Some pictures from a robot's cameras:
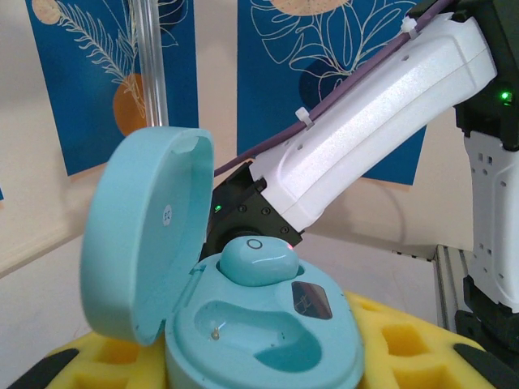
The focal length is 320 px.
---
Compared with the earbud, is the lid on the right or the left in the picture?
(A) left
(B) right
(A)
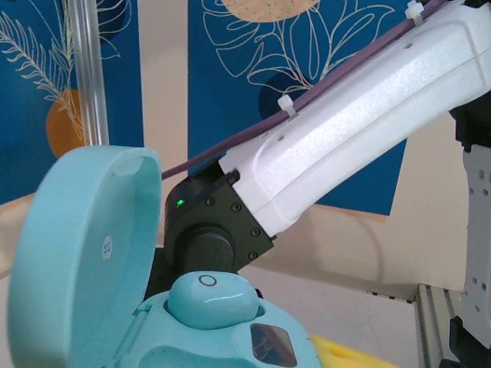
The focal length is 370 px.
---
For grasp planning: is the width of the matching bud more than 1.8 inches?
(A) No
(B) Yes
(A)
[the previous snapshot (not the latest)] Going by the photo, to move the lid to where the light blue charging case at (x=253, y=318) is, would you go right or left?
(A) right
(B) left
(A)
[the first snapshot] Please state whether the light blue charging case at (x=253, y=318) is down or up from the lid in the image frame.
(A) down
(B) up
(A)
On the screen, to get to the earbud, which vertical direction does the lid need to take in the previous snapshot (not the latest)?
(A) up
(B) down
(B)
